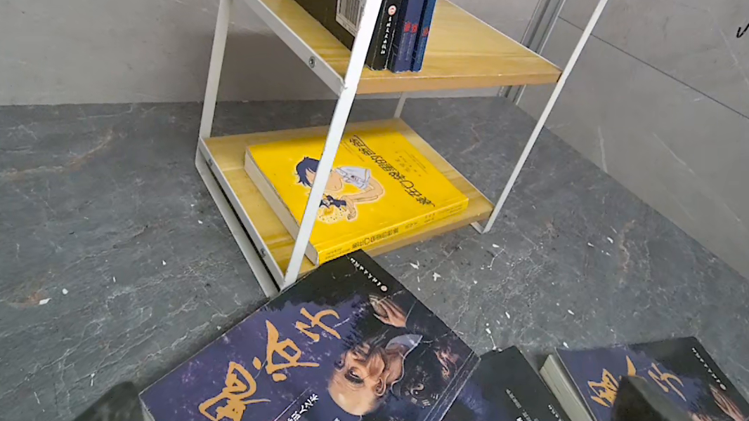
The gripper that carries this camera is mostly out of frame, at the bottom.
> Distance from the end of the fingers to the navy book at (405, 34), please.
A. 26.3 centimetres B. 56.9 centimetres
A
> How much do the fingers need to go left or right to get in line with the dark book at (297, 415)?
A. 5.3 centimetres to the left B. 5.3 centimetres to the right
A
> Depth to the yellow book at (386, 192), please.
A. 50.2 centimetres B. 106.6 centimetres
A
> Up or down relative to the camera picture to get the arm pointing at the dark book at (297, 415)?
A. up B. down
B
> In this picture, the portrait book at (583, 373) is left of the gripper or right?
A. left B. right
B
> Report the distance the dark book at (297, 415) lies ahead of the fingertips along the gripper's heading.
A. 29.9 centimetres B. 14.1 centimetres
B
